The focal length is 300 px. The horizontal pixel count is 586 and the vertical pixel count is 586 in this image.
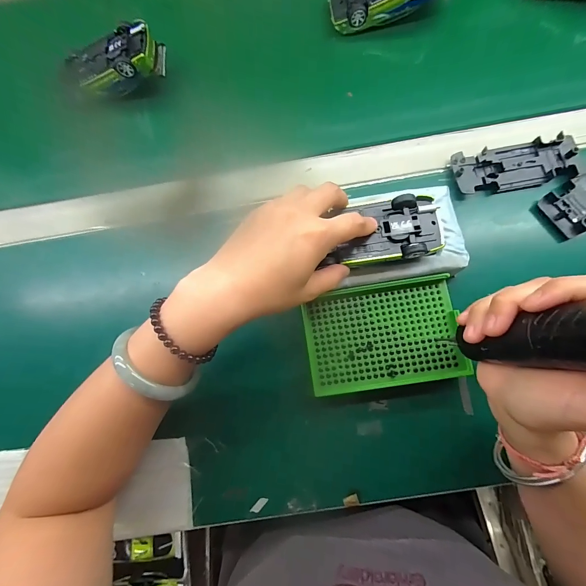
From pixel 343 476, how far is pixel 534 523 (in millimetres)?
158

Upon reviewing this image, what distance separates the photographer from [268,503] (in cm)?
27.1

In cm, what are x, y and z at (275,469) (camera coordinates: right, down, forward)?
(-1.6, 16.2, 27.6)

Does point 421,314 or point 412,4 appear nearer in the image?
point 421,314

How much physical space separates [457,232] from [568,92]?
0.255m

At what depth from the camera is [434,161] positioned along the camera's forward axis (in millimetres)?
316

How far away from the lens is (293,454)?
0.908 feet

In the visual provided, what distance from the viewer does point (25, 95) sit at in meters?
0.667

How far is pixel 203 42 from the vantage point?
516 mm

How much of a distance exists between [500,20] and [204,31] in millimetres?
439

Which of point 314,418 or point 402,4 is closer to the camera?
point 314,418

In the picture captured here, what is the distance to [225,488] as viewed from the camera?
0.276 meters

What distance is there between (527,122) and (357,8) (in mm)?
224

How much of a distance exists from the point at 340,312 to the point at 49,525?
0.271 m

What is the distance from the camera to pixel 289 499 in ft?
0.884

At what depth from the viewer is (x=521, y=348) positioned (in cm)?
17.2

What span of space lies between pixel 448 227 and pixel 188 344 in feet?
0.802

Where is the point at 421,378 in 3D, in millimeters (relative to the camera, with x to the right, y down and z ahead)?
(116, 77, 270)

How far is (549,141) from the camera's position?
0.995ft

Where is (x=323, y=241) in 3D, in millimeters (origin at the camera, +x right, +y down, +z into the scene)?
(20, -34, 200)

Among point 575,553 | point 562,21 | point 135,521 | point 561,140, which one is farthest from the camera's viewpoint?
point 562,21

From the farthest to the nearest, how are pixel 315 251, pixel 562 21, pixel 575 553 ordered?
pixel 562 21
pixel 575 553
pixel 315 251

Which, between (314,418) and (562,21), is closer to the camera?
(314,418)
